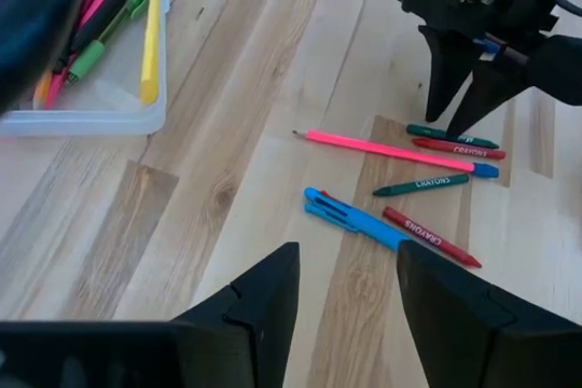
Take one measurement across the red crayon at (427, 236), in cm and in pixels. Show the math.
True span: about 8.8 cm
Endpoints: (384, 211), (479, 267)
Apparent span = sqrt((479 - 384)^2 + (267 - 211)^2) = 110 px
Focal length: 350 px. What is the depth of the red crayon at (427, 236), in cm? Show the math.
Distance from the camera = focal length * true span / apparent span = 350 * 8.8 / 110 = 28.0 cm
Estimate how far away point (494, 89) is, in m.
0.256
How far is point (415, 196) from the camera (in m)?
0.291
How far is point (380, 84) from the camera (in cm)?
32.5
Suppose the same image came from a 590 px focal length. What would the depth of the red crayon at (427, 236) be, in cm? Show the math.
Distance from the camera = focal length * true span / apparent span = 590 * 8.8 / 110 = 47.2 cm
